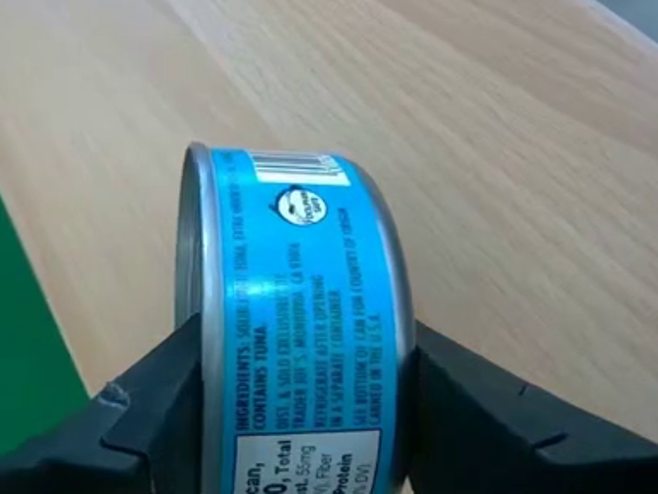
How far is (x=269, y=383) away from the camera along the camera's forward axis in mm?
83

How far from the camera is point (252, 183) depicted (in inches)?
3.85

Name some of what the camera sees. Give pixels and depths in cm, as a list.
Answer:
- tilted tin [293, 346]: 8.4 cm

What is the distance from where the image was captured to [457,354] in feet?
0.293

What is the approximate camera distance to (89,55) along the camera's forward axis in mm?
217

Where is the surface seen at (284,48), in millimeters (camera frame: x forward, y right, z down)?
(183, -15, -65)

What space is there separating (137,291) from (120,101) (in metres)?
0.076

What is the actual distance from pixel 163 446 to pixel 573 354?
0.108 m

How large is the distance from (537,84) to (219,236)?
0.104 m

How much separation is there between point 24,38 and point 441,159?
7.75 inches

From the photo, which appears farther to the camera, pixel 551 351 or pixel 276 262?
pixel 551 351

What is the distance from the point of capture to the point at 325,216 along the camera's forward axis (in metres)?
0.096

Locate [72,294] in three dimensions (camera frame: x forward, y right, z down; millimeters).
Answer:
(194, -94, 18)

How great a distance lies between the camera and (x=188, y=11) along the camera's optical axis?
7.96 inches

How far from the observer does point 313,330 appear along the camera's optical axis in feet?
0.281

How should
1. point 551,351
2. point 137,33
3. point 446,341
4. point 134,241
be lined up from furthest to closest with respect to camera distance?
point 137,33
point 134,241
point 551,351
point 446,341

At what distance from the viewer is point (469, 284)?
0.149 meters

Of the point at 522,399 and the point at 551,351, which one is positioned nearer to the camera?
the point at 522,399
